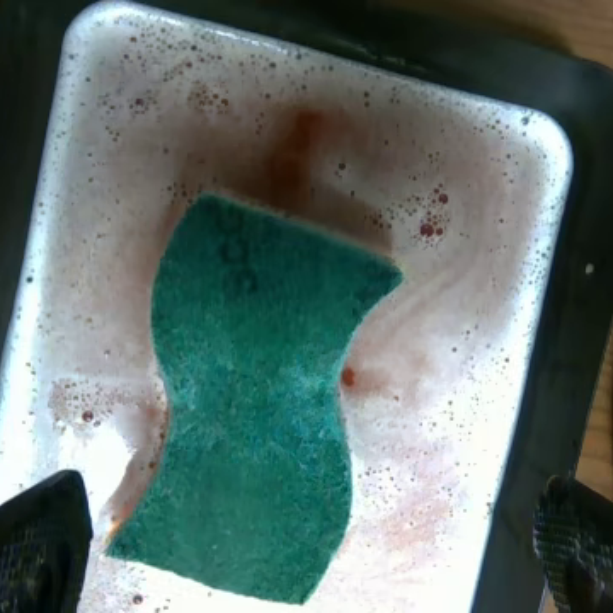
Prompt: After a vertical flip (top swapped with bottom), which half of the image would the part of the grey tray located at (595, 256) be in, left or right?
Response: right

Prompt: Suppose a half-photo thumbnail must include the part of the grey tray located at (595, 256). Which half, right or left, should it show?
Response: right

Prompt: Suppose the photo fades out column by column, beginning on the left. Is the black tray located at (596, 171) gone before the middle of the picture?
Response: no

